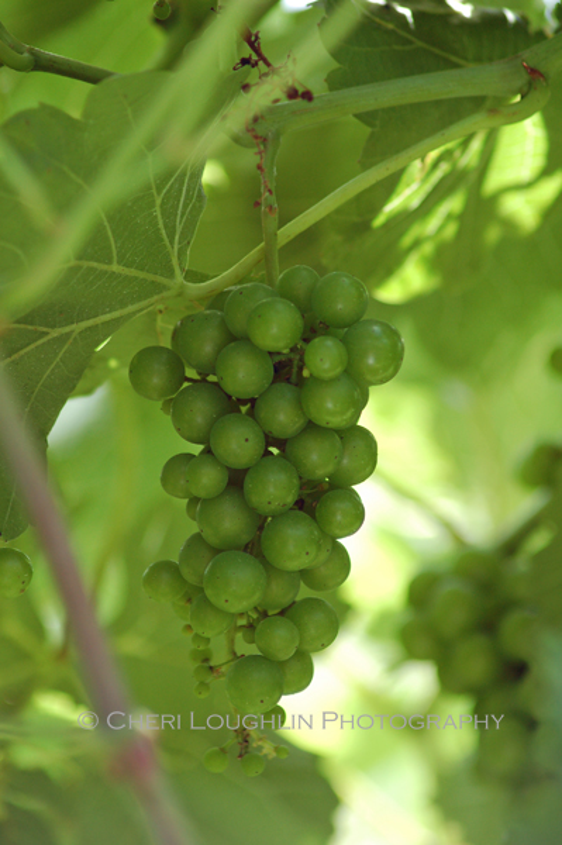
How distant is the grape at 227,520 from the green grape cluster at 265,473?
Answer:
1.5cm
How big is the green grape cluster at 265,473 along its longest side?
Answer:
11.3cm
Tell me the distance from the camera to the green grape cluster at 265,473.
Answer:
24.9cm
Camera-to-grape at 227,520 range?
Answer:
25.4cm
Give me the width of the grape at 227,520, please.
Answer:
1.3cm
